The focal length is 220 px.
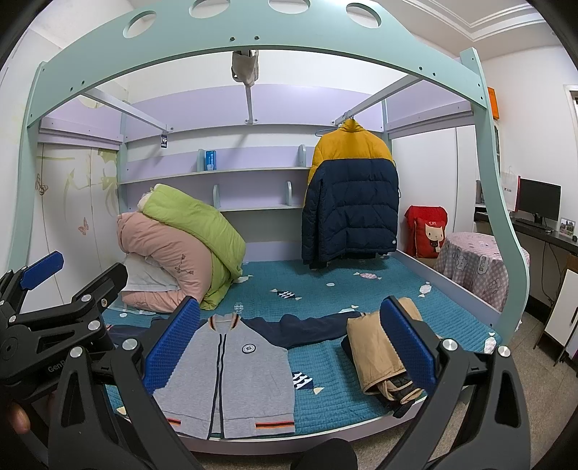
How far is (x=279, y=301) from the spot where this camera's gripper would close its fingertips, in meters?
0.97

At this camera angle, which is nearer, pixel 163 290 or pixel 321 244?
pixel 163 290

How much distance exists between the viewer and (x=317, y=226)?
121.2 centimetres

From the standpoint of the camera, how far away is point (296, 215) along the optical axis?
5.056 ft

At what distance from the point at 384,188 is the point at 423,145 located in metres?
0.91

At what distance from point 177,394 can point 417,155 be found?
84.87 inches

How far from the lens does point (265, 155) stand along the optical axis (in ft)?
4.62

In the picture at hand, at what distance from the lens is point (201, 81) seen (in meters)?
1.20

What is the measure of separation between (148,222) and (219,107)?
898mm

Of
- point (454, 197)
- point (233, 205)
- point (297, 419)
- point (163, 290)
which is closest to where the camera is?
point (297, 419)

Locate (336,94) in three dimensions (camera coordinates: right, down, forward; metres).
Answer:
(0.342, -1.023, 1.369)

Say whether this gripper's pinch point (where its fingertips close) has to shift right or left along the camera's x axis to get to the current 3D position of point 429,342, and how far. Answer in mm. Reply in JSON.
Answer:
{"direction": "right", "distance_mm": 61}

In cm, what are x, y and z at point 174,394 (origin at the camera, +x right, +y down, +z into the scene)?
(-34.0, 47.1, 46.3)

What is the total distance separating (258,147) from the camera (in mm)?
1394

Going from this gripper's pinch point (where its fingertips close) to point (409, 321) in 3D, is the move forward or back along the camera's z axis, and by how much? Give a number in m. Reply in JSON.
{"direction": "back", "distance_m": 0.037}

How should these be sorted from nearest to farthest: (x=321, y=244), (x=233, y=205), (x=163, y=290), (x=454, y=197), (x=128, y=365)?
(x=128, y=365)
(x=163, y=290)
(x=321, y=244)
(x=233, y=205)
(x=454, y=197)

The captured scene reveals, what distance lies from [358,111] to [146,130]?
141.0 cm

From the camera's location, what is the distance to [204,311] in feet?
3.08

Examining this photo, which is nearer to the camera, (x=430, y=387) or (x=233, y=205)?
(x=430, y=387)

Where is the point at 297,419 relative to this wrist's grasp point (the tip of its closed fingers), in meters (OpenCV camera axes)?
(0.020, 0.455, 0.312)

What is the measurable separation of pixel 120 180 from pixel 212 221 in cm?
87.7

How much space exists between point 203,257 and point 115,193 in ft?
3.11

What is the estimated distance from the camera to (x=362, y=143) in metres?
1.17

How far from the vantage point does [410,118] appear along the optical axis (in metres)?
1.10

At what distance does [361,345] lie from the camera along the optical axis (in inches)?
21.69

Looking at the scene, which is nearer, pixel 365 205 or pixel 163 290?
pixel 163 290

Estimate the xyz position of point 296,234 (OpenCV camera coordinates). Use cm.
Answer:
(4.3, -0.4, 157.2)
